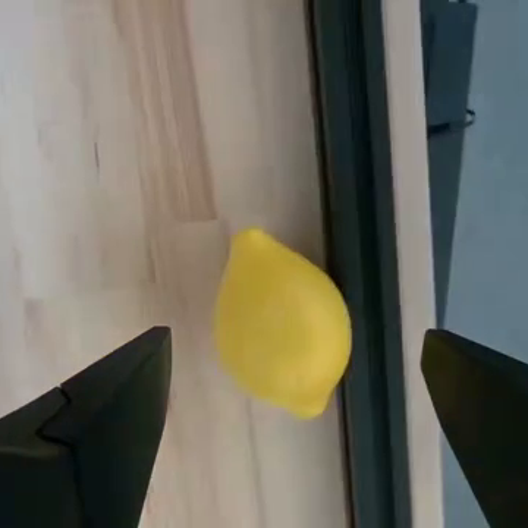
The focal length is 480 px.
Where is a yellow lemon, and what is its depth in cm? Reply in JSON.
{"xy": [280, 316], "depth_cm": 14.9}
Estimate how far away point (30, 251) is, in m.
0.171
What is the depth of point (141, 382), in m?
0.082
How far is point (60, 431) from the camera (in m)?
0.061
